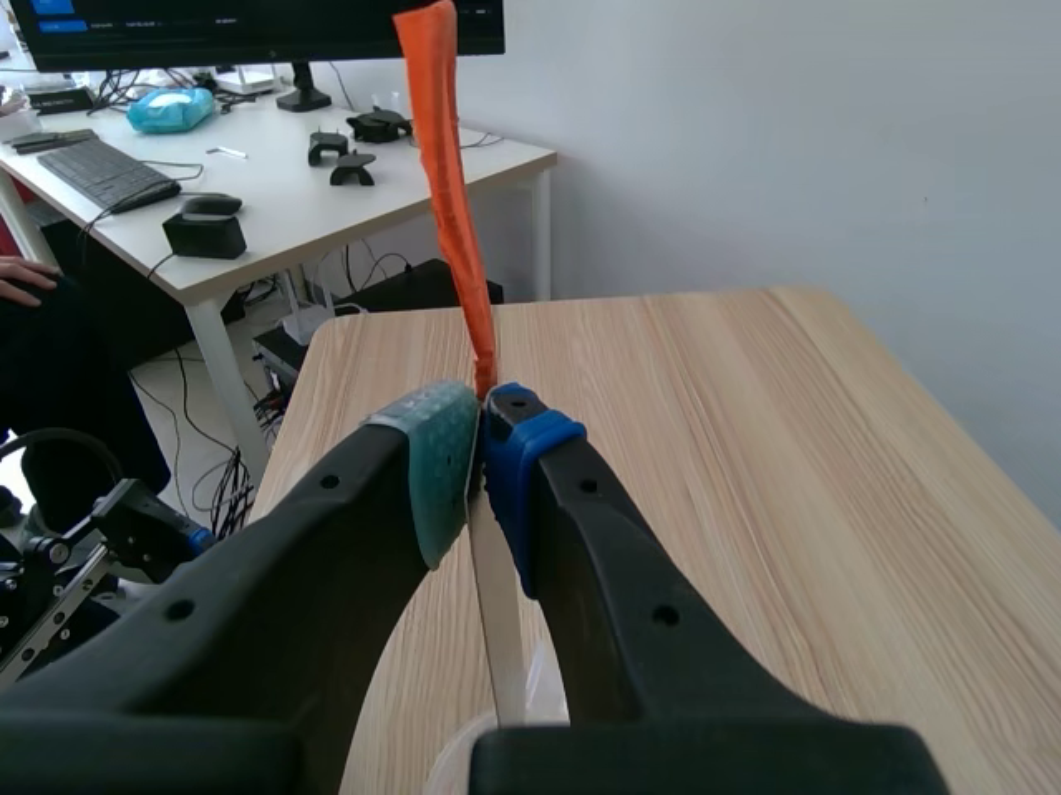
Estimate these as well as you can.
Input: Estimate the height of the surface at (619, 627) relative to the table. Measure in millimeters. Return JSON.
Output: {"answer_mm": 322}
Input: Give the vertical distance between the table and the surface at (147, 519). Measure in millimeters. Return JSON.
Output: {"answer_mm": 116}
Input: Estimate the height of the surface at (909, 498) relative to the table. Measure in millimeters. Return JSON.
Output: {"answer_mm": 0}
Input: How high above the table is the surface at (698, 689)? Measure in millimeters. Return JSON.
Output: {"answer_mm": 324}
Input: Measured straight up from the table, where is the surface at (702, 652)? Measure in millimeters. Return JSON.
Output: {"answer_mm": 322}
